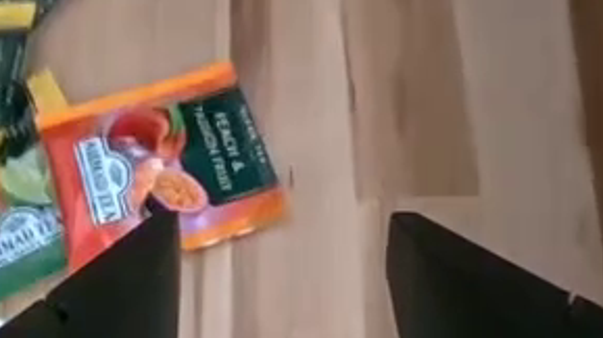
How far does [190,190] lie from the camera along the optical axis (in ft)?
0.770

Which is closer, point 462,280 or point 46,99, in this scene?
point 462,280

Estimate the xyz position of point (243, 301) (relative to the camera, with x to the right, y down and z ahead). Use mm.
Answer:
(-20, 44, 229)

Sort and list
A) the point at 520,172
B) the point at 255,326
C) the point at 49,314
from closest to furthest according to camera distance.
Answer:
1. the point at 49,314
2. the point at 255,326
3. the point at 520,172

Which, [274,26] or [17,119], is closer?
[17,119]

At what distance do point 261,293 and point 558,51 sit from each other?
14.4 centimetres

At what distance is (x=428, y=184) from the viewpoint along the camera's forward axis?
0.245 m

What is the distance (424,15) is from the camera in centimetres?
26.7

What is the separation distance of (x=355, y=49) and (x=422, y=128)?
0.040 meters

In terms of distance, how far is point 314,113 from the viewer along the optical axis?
0.252m

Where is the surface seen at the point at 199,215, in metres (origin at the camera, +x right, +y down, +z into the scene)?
(-0.036, 0.016, 0.233)

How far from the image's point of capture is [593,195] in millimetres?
246

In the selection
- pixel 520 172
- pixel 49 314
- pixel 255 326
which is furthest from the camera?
pixel 520 172

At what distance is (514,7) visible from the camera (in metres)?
0.270

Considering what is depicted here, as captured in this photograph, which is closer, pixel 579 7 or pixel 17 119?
pixel 17 119

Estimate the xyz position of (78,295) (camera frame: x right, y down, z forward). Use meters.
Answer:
(-0.025, 0.014, 0.074)

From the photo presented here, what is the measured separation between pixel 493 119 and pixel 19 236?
0.570 feet

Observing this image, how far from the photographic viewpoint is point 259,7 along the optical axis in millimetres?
266

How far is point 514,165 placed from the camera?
0.814 ft

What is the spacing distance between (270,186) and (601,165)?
114mm

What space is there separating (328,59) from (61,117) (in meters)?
0.103

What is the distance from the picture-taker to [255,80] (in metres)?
0.255

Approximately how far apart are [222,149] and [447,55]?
93 millimetres
